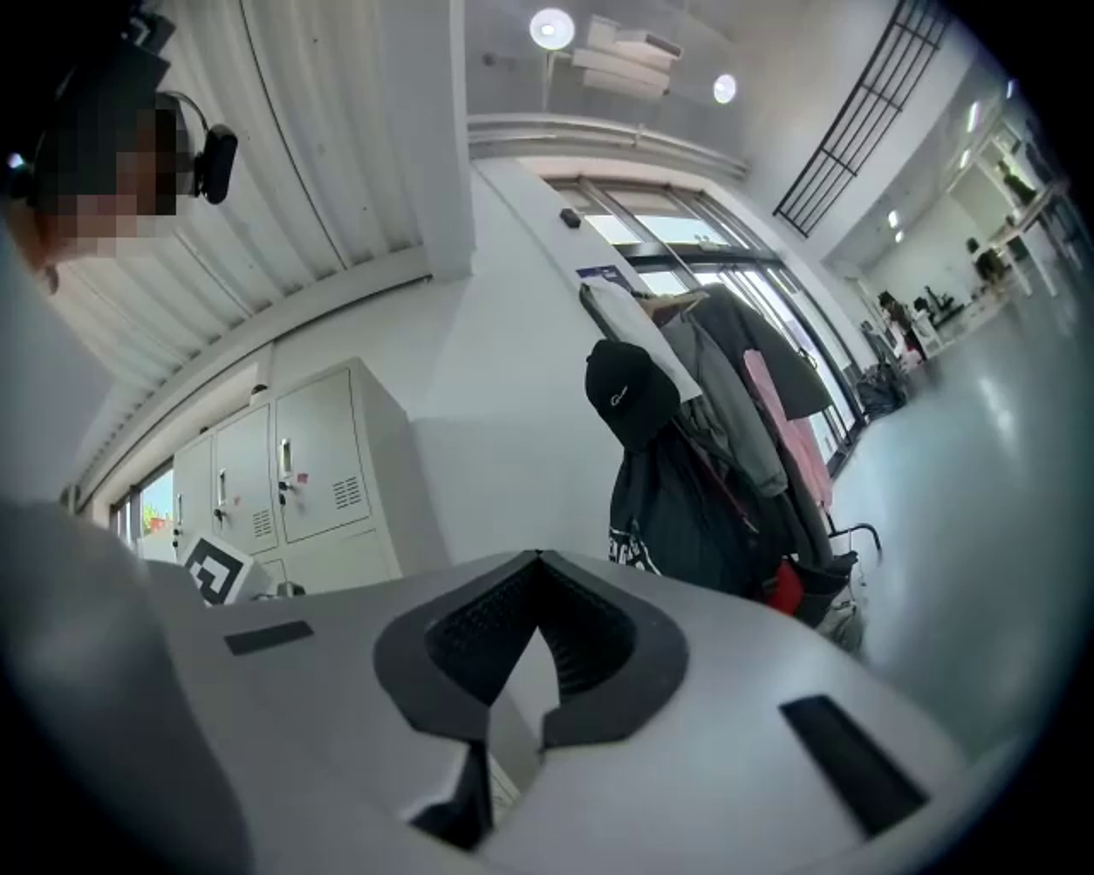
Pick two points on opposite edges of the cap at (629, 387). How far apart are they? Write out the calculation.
Physical size ~ 15.2 cm
Edges: (601, 412), (656, 364)
Size in the image = sqrt((656 - 601)**2 + (412 - 364)**2) = 73 px
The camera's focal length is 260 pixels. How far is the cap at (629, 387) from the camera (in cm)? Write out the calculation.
Depth = focal length * physical size / size in the image = 260 * 15.2 / 73 = 54.1 cm
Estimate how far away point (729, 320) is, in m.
0.620
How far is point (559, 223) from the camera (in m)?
1.698
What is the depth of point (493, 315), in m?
1.314
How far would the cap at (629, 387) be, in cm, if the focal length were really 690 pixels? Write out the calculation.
Depth = focal length * physical size / size in the image = 690 * 15.2 / 73 = 143.7 cm
